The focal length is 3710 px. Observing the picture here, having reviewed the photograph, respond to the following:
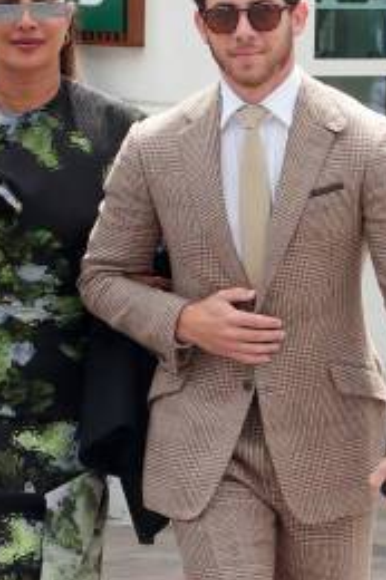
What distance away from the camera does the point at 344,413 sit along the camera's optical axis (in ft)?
23.8

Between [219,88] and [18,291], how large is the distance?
23.6 inches

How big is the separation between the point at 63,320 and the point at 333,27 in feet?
23.8

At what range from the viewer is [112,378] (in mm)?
7376

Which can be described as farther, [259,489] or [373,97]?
[373,97]

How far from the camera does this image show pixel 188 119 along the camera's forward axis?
729 centimetres

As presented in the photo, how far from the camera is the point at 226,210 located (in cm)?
719

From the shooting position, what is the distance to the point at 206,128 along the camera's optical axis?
7.24 m

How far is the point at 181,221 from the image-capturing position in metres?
7.24

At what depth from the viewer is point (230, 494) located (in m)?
7.20

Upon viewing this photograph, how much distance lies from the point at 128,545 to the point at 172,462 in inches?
231

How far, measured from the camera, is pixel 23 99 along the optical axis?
7.60 metres

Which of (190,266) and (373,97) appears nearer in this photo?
(190,266)

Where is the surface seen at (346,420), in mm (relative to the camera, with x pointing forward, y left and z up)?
(7269, -302, -255)

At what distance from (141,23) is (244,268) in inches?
260

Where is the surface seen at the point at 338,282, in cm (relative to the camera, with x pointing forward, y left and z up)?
(720, -28, 2)

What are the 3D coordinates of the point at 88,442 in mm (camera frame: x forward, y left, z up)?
(7380, 209, -304)

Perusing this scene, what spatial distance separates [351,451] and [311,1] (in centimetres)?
744

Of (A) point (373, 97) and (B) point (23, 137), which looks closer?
(B) point (23, 137)

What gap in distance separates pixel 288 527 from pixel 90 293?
61 centimetres

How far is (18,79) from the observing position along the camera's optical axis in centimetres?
756
